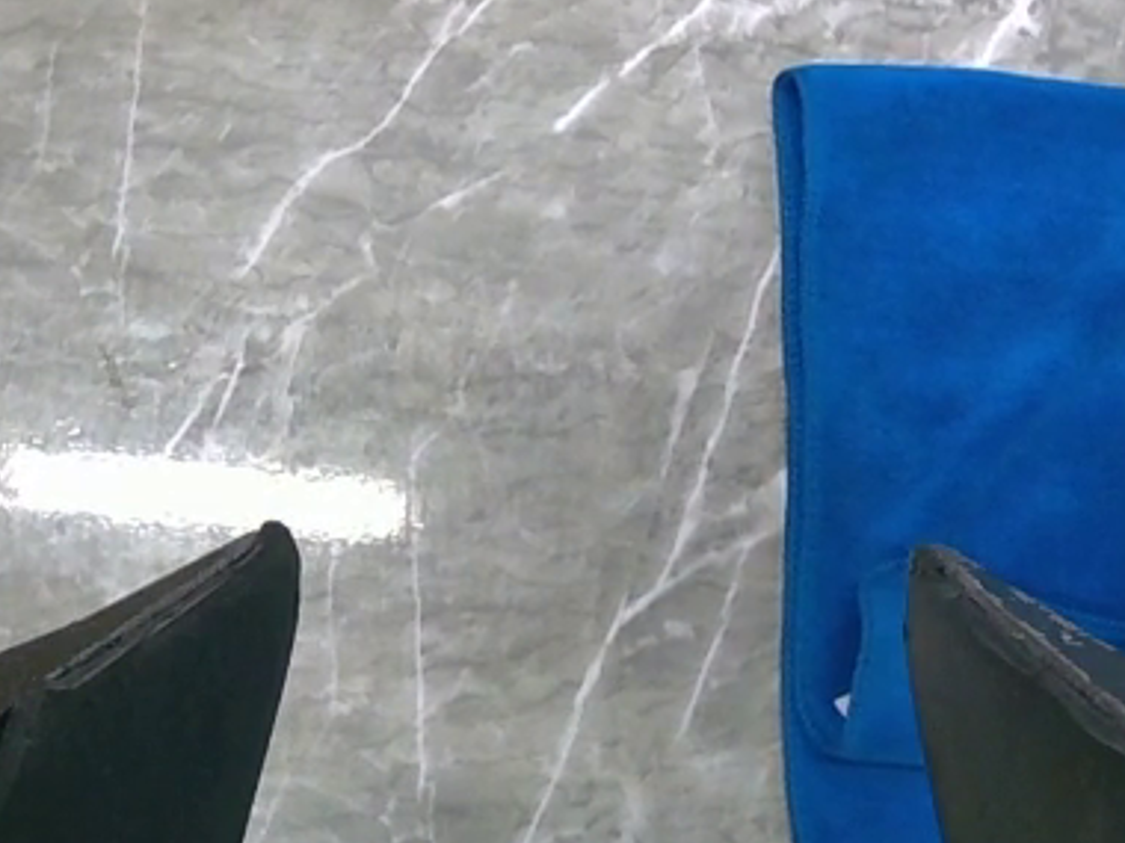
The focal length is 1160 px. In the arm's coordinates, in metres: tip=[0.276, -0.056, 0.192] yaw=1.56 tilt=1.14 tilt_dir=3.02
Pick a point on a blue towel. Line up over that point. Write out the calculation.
Blue towel: pixel (1073, 359)
Spot straight below the gripper: (462, 646)
Offset right in the picture ≈ 0.191 m
Offset up in the picture ≈ 0.097 m
Picture right, in the arm's axes = (cos(yaw), sin(yaw)) = (cos(1.56), sin(1.56)) = (0.011, 1.000)
Picture up, in the arm's axes = (-sin(yaw), cos(yaw)) = (-1.000, 0.011)
Move = offset right × picture right + offset up × picture up = 0.191 × (0.011, 1.000) + 0.097 × (-1.000, 0.011) = (-0.095, 0.192) m
Goal = tip + move = (0.276, -0.056) + (-0.095, 0.192) = (0.181, 0.136) m
Length of the move = √((-0.095)² + 0.192²) = 0.214 m
Lined up to begin with (within 0.02 m)? 0.214 ≥ 0.02, so no
